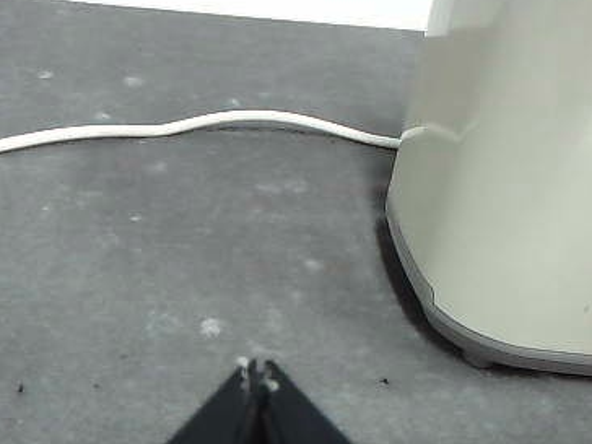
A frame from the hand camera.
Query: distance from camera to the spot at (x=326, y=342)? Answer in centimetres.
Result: 33.0 centimeters or so.
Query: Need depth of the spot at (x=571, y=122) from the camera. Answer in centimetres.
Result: That's 25.8 centimeters.
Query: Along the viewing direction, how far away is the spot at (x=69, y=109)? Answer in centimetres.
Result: It's roughly 50.5 centimeters from the lens.
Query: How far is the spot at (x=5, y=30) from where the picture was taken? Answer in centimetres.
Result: Estimated at 62.2 centimeters.
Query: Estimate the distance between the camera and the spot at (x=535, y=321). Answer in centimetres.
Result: It's about 29.9 centimeters away.
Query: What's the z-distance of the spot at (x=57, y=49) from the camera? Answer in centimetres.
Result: I'd say 59.9 centimeters.
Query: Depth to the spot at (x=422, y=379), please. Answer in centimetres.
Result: The depth is 31.7 centimeters.
